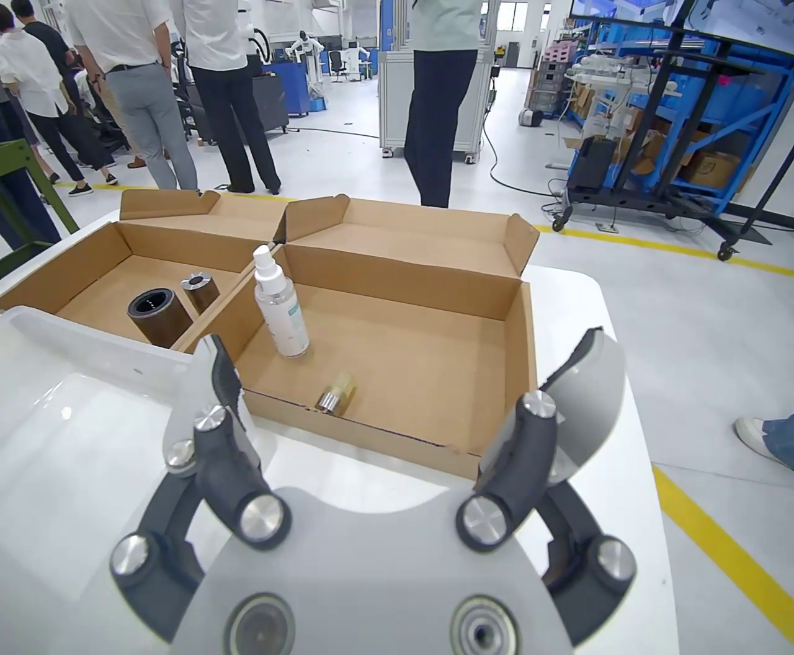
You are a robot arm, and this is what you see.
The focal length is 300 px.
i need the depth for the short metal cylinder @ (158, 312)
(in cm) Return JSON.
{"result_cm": 31.7}

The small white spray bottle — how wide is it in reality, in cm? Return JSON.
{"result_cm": 3.9}

